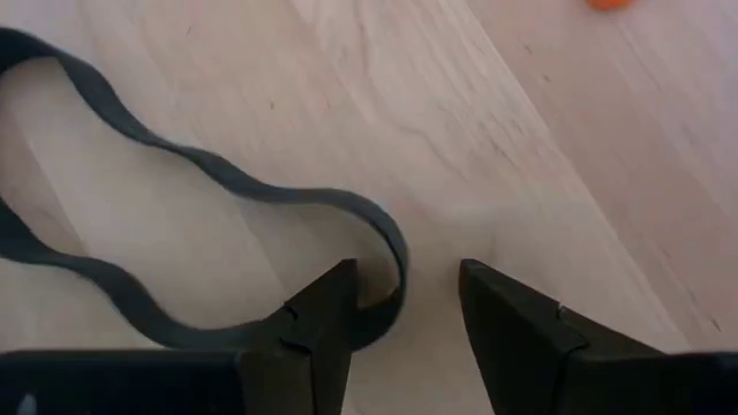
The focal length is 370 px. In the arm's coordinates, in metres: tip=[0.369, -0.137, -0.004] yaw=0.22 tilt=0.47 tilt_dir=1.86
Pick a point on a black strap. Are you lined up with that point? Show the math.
Black strap: pixel (21, 47)
Where the gripper would land: (407, 273)
Error right in the picture ≈ -0.120 m
Error up in the picture ≈ 0.069 m
Picture right, in the arm's axes = (cos(yaw), sin(yaw)) = (cos(0.22), sin(0.22)) = (0.976, 0.218)
Picture up, in the arm's axes = (-sin(yaw), cos(yaw)) = (-0.218, 0.976)
Move = error right * picture right + error up * picture up = -0.120 * (0.976, 0.218) + 0.069 * (-0.218, 0.976) = (-0.132, 0.041) m
New position = tip + move = (0.369, -0.137) + (-0.132, 0.041) = (0.237, -0.096) m
Distance to move = sqrt((-0.132)^2 + 0.041^2) = 0.138 m
Lined up (within 0.02 m)? 0.138 >= 0.02, so no
